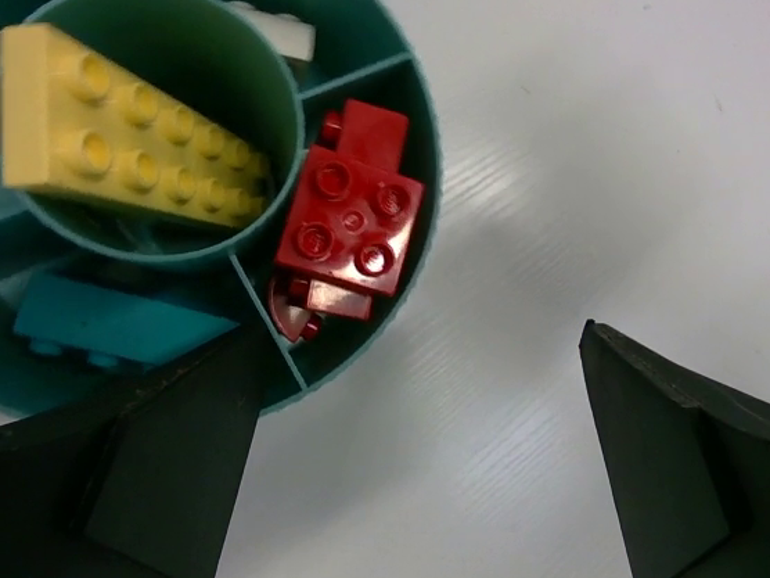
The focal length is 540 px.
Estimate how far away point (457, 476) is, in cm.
25.8
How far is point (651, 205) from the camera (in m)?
0.308
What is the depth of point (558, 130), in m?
0.291
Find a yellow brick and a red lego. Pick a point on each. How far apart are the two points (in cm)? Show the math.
Yellow brick: at (93, 135), depth ~ 11.0 cm
Red lego: at (352, 211), depth ~ 14.2 cm
Difference across the image ~ 4.9 cm
Depth difference = 14.2 - 11.0 = 3.2 cm
Total distance = sqrt(difference across the image**2 + depth difference**2) = sqrt(4.9**2 + 3.2**2) = 5.9 cm
